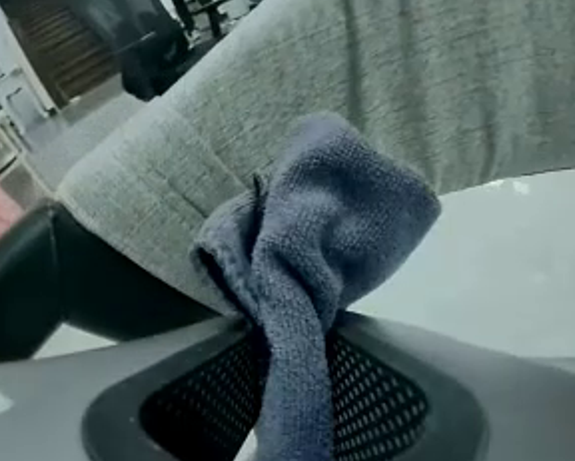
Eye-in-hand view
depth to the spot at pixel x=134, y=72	1058 mm
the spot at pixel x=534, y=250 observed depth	604 mm
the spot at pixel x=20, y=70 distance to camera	2673 mm
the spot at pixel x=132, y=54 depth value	972 mm
